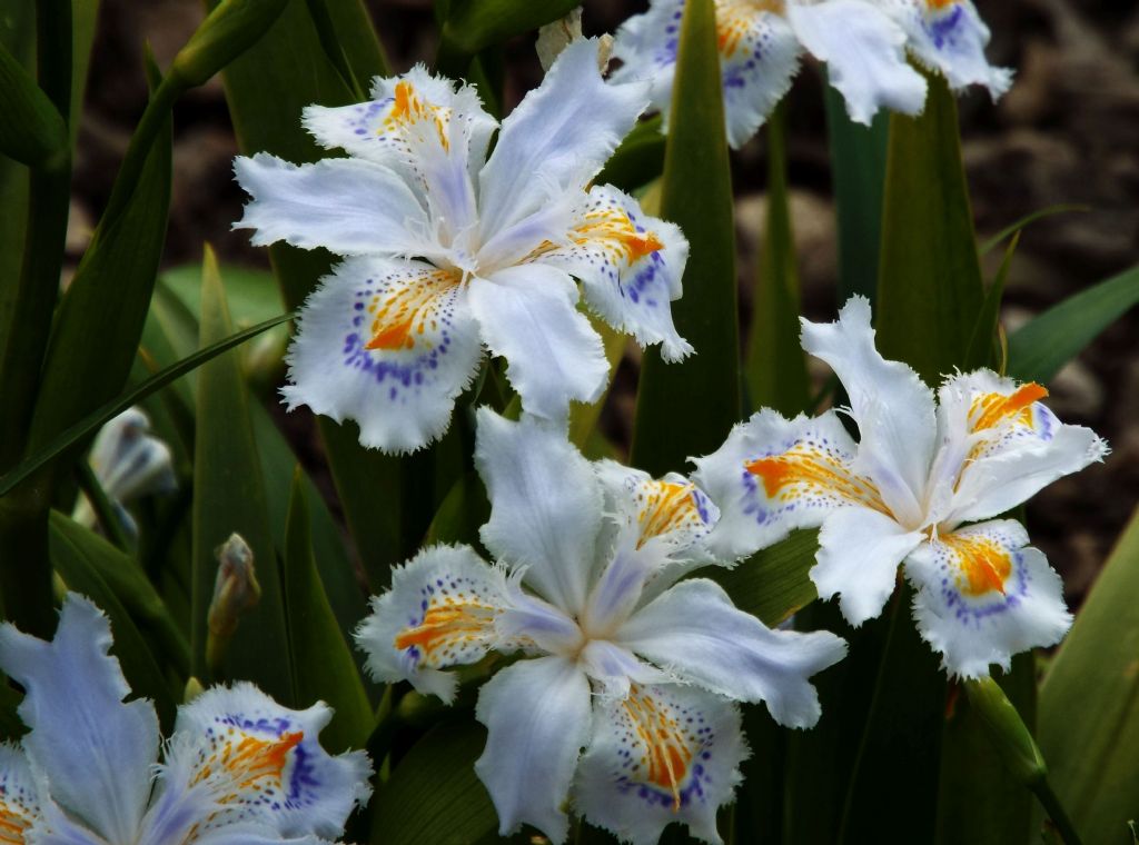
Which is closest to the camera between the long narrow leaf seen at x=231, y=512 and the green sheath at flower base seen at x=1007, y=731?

the green sheath at flower base

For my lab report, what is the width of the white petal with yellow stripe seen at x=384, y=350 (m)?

0.022 meters

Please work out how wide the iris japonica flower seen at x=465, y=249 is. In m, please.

0.045 meters

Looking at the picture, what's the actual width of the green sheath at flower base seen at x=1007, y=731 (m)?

0.005 meters

